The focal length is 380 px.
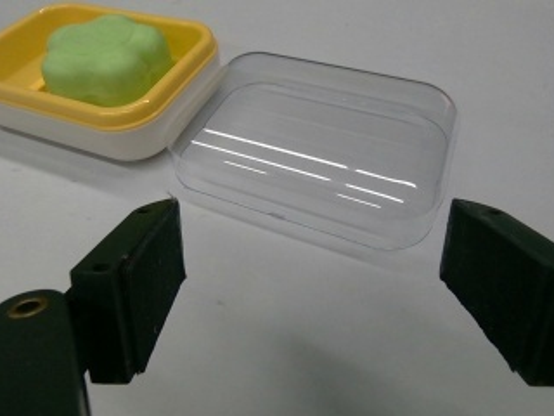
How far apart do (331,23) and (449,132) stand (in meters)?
0.138

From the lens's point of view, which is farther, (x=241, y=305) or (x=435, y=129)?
(x=435, y=129)

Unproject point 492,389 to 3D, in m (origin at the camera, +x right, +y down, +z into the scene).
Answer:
(0.073, 0.061, 0.126)

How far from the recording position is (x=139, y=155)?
0.621 ft

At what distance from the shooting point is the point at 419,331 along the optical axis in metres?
0.139

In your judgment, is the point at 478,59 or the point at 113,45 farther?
the point at 478,59

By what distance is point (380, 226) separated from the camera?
16.8 centimetres

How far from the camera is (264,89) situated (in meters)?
0.234

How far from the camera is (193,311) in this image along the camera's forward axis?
14.8 cm

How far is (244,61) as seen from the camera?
25.6cm

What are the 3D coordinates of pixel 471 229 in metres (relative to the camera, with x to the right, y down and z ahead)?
(0.044, 0.005, 0.084)

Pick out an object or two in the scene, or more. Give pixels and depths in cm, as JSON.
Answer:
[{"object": "box", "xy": [77, 85], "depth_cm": 18.4}, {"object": "lid", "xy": [321, 160], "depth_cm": 19.5}]

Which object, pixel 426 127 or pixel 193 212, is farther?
pixel 426 127

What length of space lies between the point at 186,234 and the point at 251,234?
0.098 ft

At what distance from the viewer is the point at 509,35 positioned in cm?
26.3

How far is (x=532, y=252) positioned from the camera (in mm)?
69

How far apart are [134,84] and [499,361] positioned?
19.8 centimetres

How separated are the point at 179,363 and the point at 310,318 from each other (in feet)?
0.167
